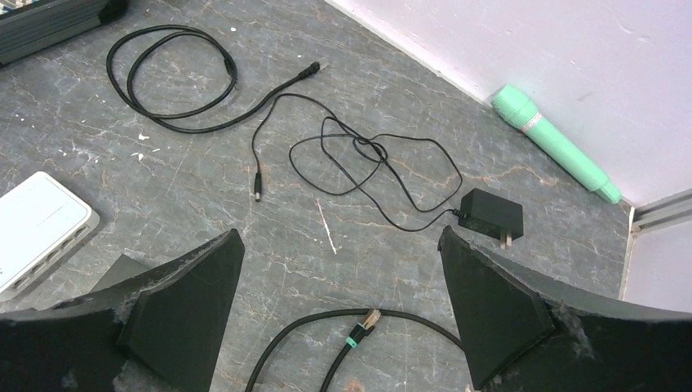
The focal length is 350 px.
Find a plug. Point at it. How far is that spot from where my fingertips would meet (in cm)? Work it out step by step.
Where the fingertips would meet: at (340, 237), depth ≈ 15.0 cm
Plug: at (491, 216), depth ≈ 43.0 cm
Forward = object depth - fingertip depth = 43.0 - 15.0 = 28.0 cm
Right of the fingertips ≈ 18.1 cm
Down from the fingertips ≈ 0.6 cm
Straight-line distance = sqrt(forward^2 + right^2 + down^2) = sqrt(28.0^2 + 18.1^2 + 0.6^2) = 33.3 cm
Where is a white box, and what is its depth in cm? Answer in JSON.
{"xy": [49, 220], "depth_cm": 32.2}
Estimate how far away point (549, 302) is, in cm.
7.4
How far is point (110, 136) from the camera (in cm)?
39.0
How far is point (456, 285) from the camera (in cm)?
12.9
